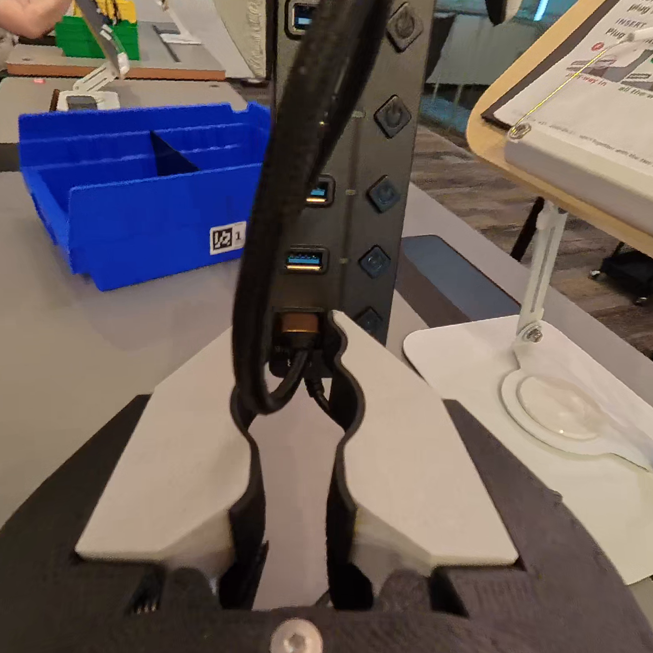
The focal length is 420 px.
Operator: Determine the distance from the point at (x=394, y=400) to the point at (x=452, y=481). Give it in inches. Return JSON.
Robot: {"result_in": 0.9}
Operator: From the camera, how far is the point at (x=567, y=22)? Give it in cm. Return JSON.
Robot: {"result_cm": 32.3}
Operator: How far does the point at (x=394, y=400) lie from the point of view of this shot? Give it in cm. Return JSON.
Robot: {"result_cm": 9.4}
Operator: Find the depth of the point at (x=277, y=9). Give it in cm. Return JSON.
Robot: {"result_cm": 12.1}
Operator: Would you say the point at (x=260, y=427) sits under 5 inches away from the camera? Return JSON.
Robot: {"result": false}
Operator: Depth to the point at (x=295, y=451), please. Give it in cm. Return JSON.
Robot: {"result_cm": 28.0}
